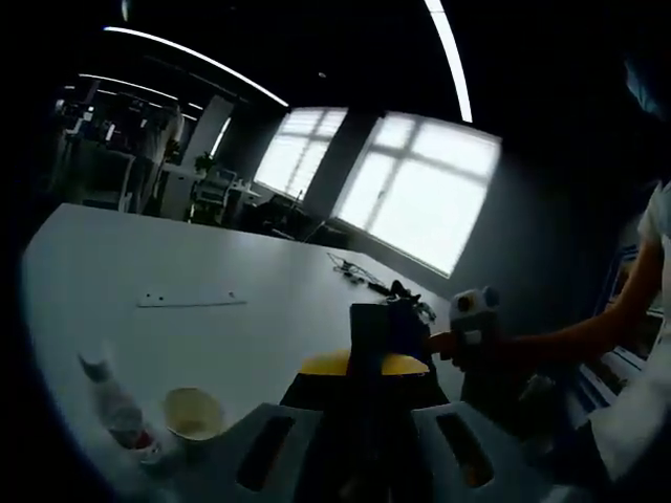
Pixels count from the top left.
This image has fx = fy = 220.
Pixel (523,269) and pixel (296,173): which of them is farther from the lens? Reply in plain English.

The more distant is pixel (296,173).

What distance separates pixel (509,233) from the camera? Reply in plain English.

I'd say 1.85 meters.

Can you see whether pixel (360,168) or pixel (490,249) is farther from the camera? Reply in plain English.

Pixel (360,168) is farther.

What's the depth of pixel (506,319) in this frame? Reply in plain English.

1.79 meters or so.

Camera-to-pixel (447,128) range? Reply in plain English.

Its depth is about 2.24 meters.

